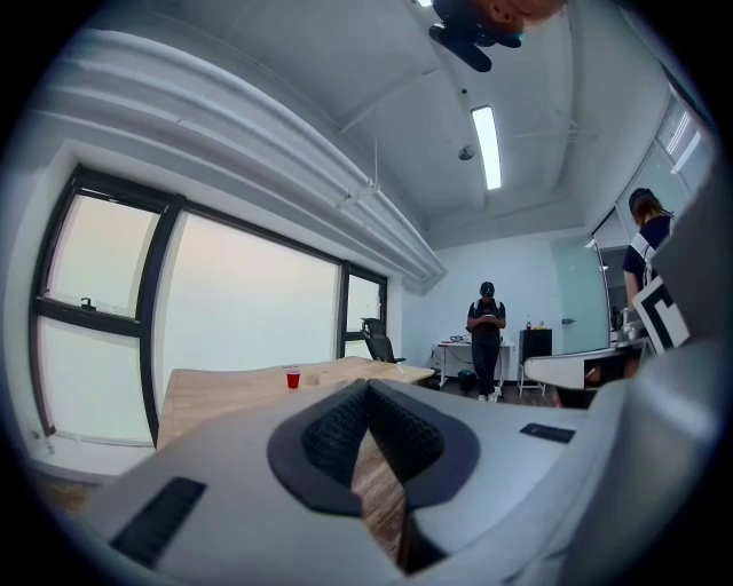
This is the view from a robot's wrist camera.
i need the depth for the cup at (292, 379)
I need it in centimetres. Format: JSON

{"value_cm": 70}

how far is the tabletop at (219, 402) from the cup at (292, 379) in real life
I need it in centimetres. Format: JSON

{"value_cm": 33}

What's the depth to the tabletop at (219, 402) (centimetres)? Format: JSON

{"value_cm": 42}

Nearer to camera: pixel (479, 355), or pixel (278, 182)? Format: JSON

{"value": "pixel (278, 182)"}

is pixel (501, 325) more distant from the lens than pixel (263, 231)
Format: JSON

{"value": true}

